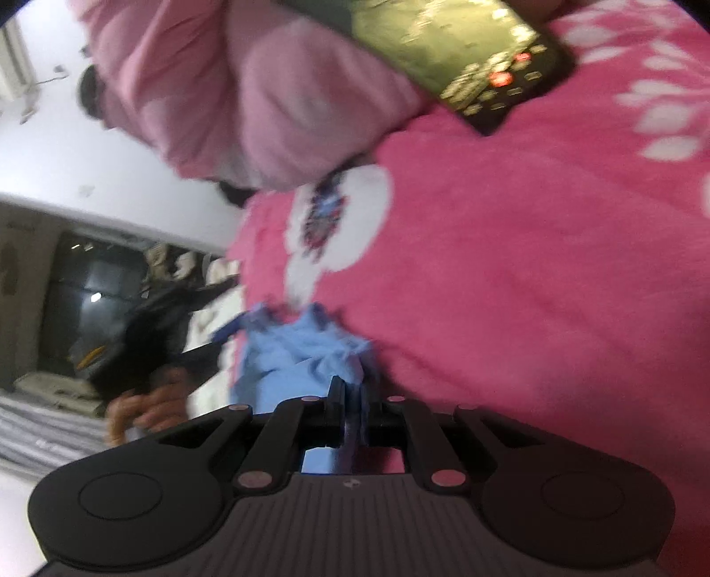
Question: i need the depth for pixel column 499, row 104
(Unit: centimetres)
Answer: That's 12.8 centimetres.

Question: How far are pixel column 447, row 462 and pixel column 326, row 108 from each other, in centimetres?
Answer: The distance is about 21.8 centimetres.

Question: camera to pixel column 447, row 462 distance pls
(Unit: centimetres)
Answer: Approximately 6.1 centimetres.

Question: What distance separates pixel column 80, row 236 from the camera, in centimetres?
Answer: 252.0 centimetres, roughly.

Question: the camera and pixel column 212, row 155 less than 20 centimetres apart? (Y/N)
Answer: N.

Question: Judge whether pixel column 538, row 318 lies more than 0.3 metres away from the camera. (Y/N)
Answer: N.

